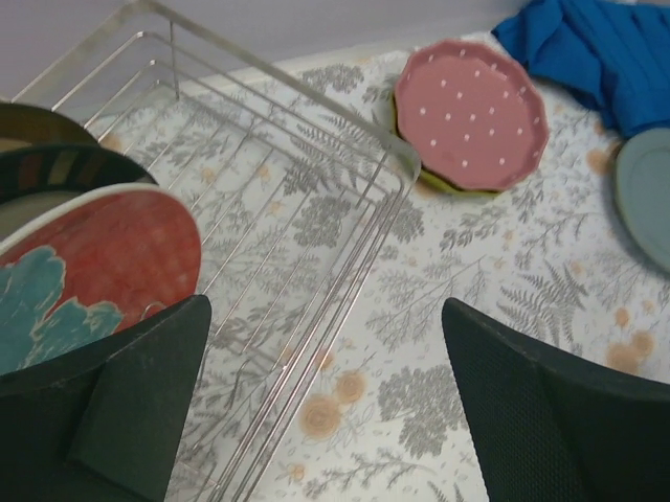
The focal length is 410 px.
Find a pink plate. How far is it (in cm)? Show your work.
Location: (471, 109)
Edge pixels: (400, 78), (542, 152)
Size in pixels = √((542 - 400)² + (152 - 78)²) = 160 px
Real size ≈ 19.1 cm
Depth = focal length · real size / size in pixels = 410 · 19.1 / 160 = 48.9 cm
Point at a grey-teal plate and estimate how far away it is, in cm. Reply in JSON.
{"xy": [643, 161], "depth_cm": 55.1}
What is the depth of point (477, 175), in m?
0.47
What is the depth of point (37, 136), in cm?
25.0
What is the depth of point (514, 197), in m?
0.51
